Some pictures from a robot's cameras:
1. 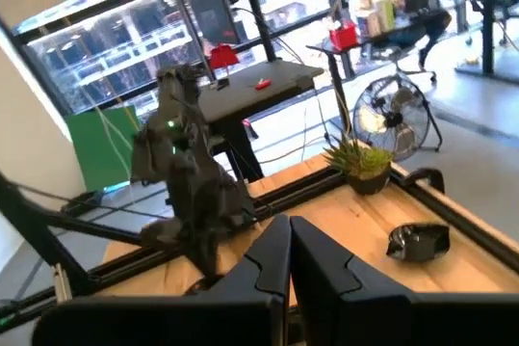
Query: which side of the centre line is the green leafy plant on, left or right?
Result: Right.
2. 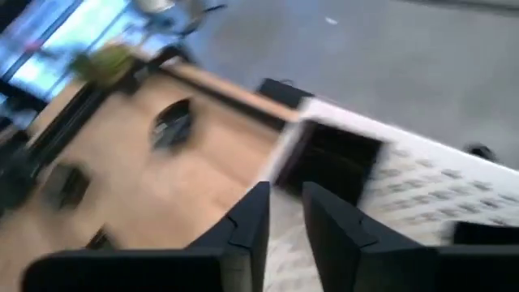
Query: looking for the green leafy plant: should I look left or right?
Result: Left.
